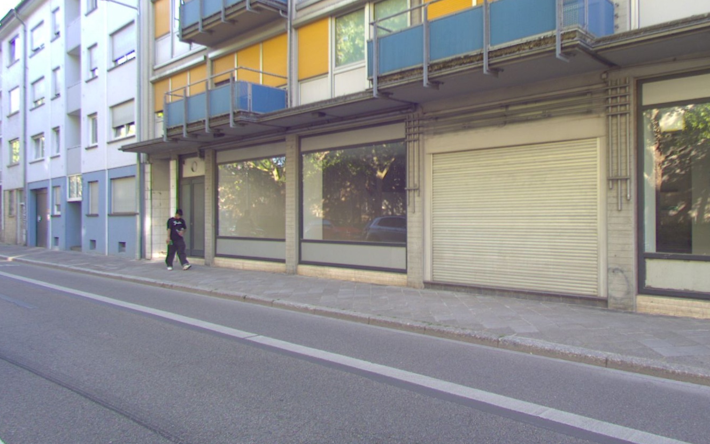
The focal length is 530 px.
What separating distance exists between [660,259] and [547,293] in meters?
1.80

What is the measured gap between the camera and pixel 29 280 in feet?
50.8

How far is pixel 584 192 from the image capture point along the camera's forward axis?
26.6 feet

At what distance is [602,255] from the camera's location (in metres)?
7.91

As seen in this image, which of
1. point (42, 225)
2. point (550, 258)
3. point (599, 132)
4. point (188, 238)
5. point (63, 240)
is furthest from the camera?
point (42, 225)

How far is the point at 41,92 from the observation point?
2893 cm

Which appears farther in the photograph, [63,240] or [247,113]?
[63,240]

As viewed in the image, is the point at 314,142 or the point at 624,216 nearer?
the point at 624,216

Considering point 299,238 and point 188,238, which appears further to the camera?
point 188,238

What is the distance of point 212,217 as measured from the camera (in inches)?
638

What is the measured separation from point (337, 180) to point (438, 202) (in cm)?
976

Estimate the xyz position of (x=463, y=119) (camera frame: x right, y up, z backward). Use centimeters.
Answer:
(201, 184, -971)

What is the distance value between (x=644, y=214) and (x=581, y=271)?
4.21 ft

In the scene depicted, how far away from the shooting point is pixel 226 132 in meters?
14.0

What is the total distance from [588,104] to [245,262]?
32.8ft

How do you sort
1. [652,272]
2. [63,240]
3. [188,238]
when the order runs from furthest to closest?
[63,240] > [188,238] > [652,272]

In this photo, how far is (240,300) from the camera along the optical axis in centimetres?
1060

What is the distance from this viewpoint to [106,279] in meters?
15.6

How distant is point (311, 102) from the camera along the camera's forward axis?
42.5 feet

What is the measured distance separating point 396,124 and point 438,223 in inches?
89.6

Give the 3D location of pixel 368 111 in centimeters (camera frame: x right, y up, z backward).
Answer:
(30, 226, -1118)

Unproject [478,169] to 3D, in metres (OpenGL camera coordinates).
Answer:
(2.26, 0.92, -9.54)

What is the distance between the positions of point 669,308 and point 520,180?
3.00 metres
